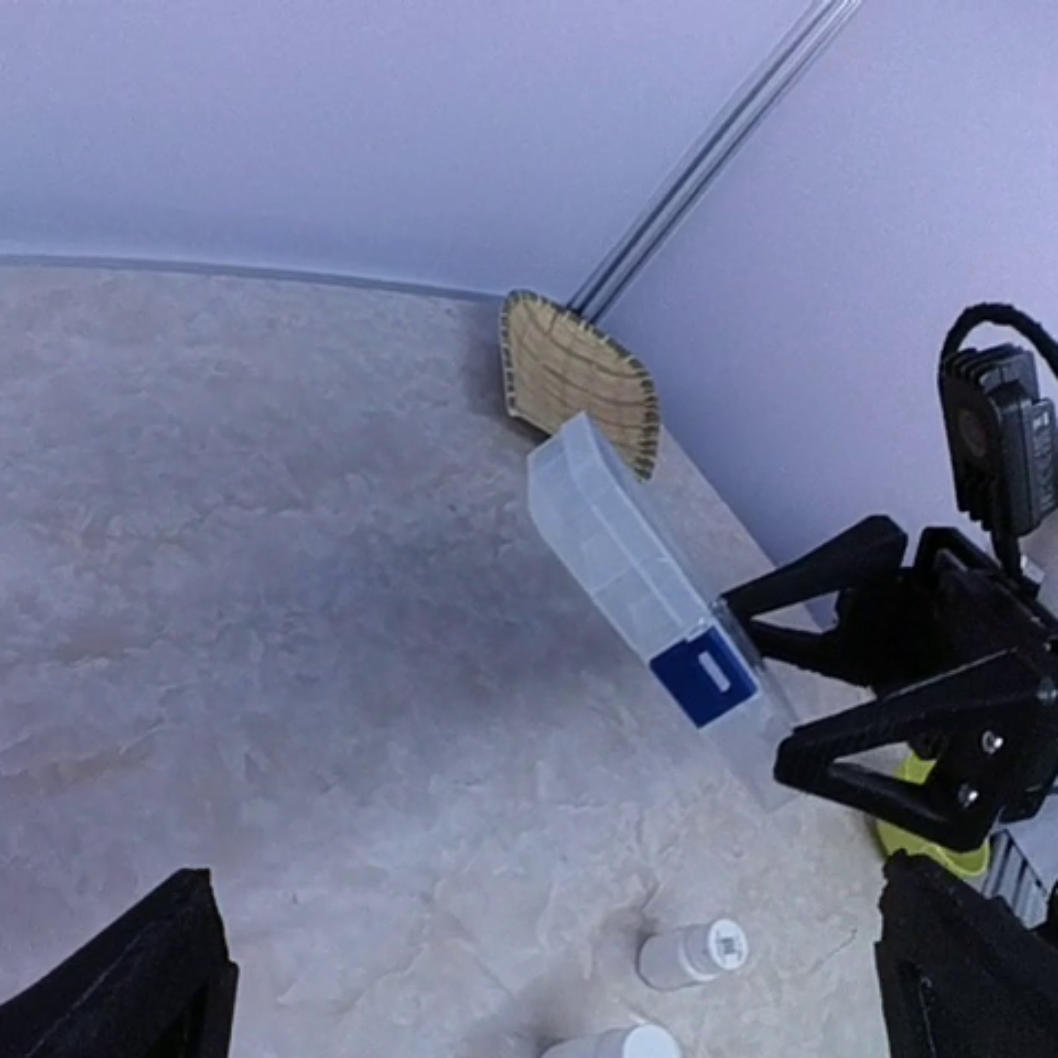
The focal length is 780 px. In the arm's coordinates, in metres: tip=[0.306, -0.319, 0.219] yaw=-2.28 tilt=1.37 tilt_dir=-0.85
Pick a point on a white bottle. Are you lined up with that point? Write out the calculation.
White bottle: pixel (688, 957)
Going straight down, the gripper lands: below the picture
Offset right in the picture ≈ 0.194 m
Offset up in the picture ≈ 0.075 m
Picture right, in the arm's axes = (cos(yaw), sin(yaw)) = (cos(-2.28), sin(-2.28)) = (-0.651, -0.759)
Picture up, in the arm's axes = (-sin(yaw), cos(yaw)) = (0.759, -0.651)
Move = offset right × picture right + offset up × picture up = 0.194 × (-0.651, -0.759) + 0.075 × (0.759, -0.651) = (-0.069, -0.196) m
New position = tip + move = (0.306, -0.319) + (-0.069, -0.196) = (0.237, -0.515) m
Distance to move = √((-0.069)² + (-0.196)²) = 0.208 m
Lined up (within 0.02 m)? 0.208 ≥ 0.02, so no
